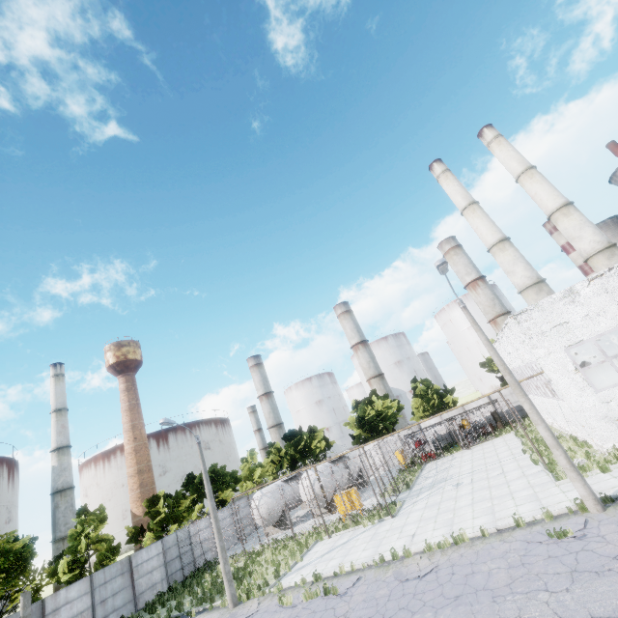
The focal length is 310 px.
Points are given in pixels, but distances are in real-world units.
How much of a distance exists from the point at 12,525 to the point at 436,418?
96.1 metres

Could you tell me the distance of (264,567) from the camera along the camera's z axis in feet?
67.4

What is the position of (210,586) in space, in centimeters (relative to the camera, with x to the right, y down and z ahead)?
(-647, 1832, 2039)

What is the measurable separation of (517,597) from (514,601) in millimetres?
171

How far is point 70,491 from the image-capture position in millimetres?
71625

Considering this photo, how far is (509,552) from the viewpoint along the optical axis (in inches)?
422

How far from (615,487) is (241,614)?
1736 cm

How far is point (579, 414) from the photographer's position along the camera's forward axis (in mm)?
15781

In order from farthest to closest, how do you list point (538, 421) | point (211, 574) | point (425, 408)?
point (425, 408)
point (211, 574)
point (538, 421)

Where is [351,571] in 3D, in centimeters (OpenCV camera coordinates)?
(203, 1237, 1458)

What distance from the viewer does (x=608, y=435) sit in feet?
49.7

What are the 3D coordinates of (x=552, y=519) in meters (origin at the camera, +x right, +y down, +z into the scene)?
(9.19, 7.92, 11.65)

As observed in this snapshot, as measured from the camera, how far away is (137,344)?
72938mm

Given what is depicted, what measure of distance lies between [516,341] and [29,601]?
3128 cm

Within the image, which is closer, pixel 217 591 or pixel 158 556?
pixel 217 591

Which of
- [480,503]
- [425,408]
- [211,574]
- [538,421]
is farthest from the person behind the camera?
[425,408]

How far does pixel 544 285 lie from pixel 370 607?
115 feet

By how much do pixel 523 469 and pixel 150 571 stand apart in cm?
2912

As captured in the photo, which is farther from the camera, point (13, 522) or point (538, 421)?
point (13, 522)

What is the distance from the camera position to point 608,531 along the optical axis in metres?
9.62

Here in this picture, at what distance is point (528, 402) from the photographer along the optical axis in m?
12.3

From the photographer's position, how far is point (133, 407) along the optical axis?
66188 mm
